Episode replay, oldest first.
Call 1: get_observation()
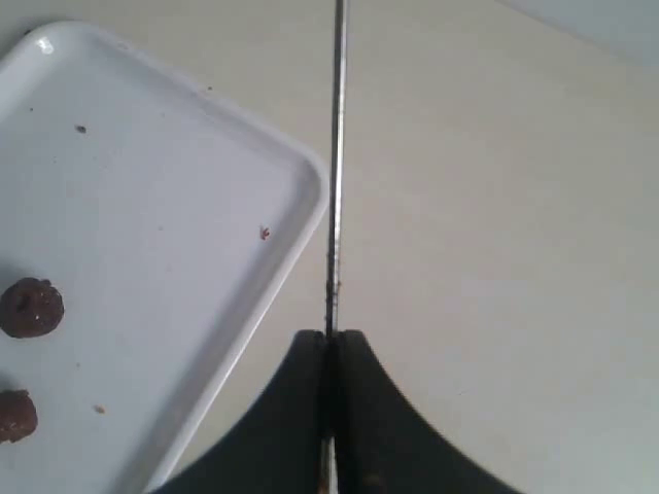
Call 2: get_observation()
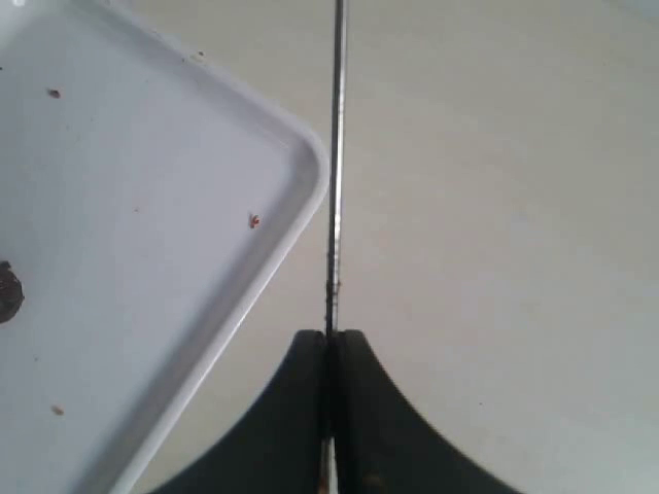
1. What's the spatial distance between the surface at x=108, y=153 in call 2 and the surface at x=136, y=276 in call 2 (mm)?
62 mm.
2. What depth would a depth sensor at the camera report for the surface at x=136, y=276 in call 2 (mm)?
235 mm.
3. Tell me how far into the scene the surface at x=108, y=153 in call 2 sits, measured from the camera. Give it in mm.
248 mm.
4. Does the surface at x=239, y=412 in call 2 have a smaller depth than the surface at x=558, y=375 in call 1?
Yep.
